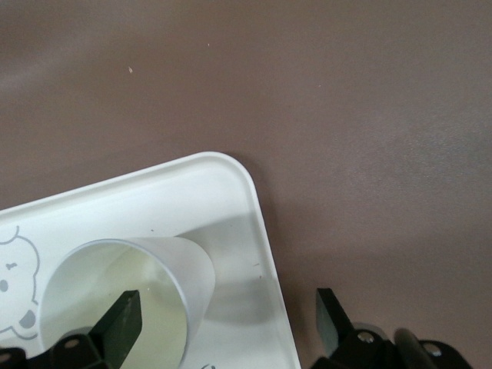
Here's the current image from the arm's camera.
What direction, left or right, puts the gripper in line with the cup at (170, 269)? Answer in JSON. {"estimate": "left"}
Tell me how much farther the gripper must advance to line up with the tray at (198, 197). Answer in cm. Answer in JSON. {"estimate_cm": 5.7}
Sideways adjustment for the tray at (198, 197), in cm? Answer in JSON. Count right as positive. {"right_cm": -2.4}
